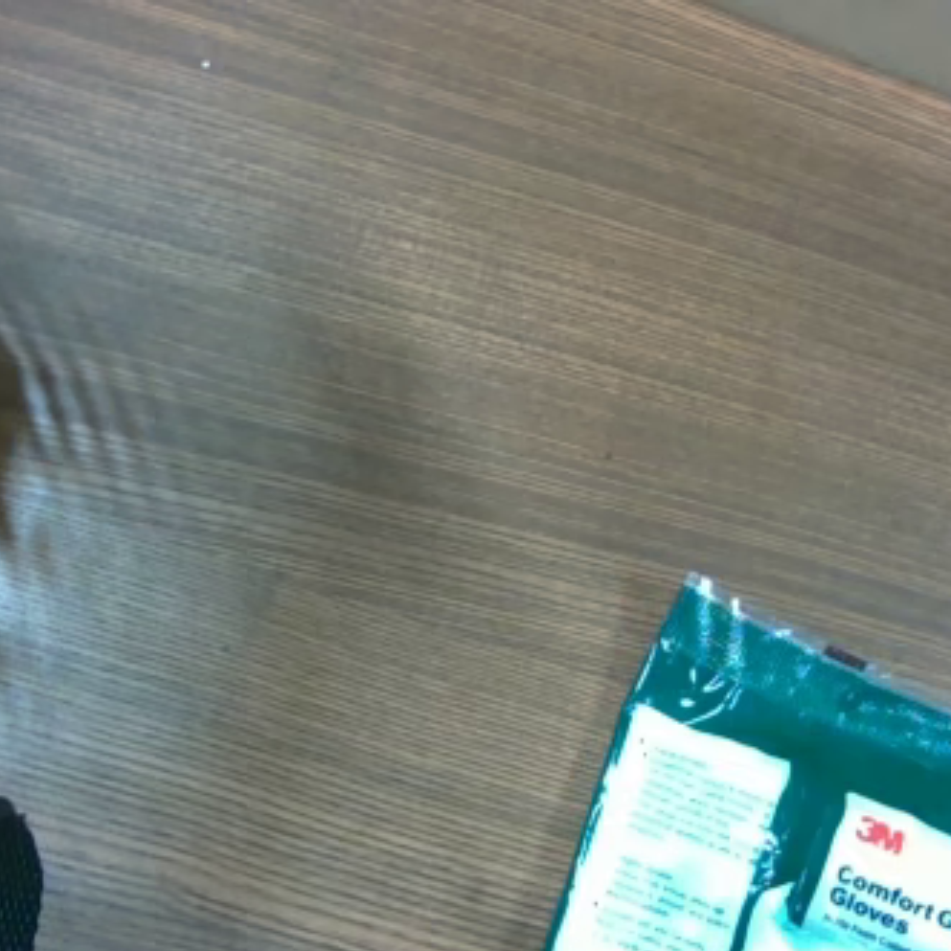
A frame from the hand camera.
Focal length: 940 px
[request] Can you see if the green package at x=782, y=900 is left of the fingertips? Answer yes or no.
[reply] No
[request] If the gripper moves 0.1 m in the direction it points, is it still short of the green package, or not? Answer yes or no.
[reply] Yes
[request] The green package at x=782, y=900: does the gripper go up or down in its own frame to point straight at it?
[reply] Down
